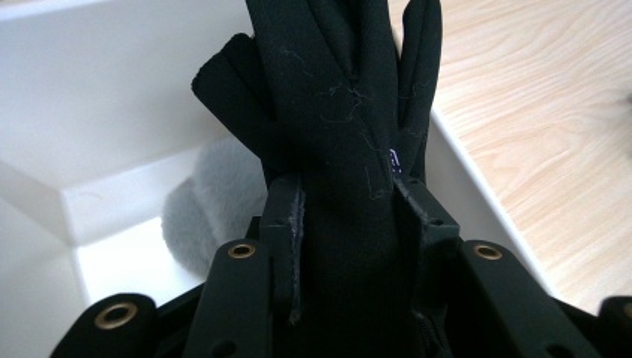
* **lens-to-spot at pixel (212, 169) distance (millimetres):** 270
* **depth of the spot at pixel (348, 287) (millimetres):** 89
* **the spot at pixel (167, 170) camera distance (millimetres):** 265
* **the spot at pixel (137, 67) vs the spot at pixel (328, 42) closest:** spot at pixel (328, 42)
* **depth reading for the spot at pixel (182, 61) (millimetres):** 195
